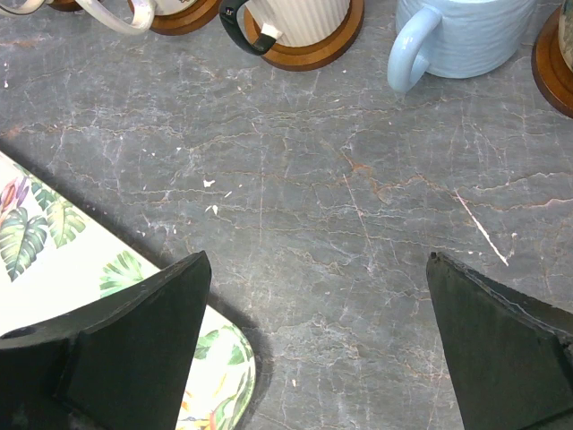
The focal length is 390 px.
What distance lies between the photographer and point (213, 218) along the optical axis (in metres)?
0.346

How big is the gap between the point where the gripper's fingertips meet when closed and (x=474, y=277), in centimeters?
5.9

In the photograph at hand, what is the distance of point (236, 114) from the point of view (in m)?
0.356

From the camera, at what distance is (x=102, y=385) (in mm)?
81

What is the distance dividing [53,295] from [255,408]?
0.213 metres

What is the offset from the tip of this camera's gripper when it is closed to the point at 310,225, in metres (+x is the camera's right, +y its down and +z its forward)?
(0.008, -0.009, 0.171)

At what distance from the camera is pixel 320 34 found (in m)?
0.319

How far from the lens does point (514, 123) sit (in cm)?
28.7

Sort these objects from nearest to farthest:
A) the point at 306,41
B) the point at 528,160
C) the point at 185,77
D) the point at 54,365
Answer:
the point at 54,365, the point at 528,160, the point at 306,41, the point at 185,77

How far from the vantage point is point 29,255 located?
38.5 centimetres

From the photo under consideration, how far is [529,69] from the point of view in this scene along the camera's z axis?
0.290 meters

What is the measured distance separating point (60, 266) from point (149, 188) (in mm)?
108

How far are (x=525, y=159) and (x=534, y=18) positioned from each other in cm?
11.9

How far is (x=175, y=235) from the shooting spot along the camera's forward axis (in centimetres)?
35.3

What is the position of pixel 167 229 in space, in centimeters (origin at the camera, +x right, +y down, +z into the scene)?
(-10.5, 1.3, 35.6)

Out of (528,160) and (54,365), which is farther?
(528,160)

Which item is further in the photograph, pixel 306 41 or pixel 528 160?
pixel 306 41

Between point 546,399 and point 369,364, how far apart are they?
9.30 inches

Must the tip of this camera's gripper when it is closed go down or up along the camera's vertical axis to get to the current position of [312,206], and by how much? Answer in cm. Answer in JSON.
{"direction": "up", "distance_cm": 2.4}

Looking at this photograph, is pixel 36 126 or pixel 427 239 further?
pixel 36 126

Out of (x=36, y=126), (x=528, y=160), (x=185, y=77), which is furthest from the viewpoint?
(x=36, y=126)

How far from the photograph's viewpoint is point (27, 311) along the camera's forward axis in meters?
0.375

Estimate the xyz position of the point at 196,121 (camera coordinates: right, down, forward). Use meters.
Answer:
(-0.082, -0.086, 0.366)

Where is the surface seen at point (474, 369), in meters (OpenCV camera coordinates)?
(0.051, 0.042, 0.101)

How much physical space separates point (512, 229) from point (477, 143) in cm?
7.2

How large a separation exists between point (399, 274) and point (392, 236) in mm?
31

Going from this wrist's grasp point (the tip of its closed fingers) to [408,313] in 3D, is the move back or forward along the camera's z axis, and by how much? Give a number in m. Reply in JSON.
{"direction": "forward", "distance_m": 0.139}
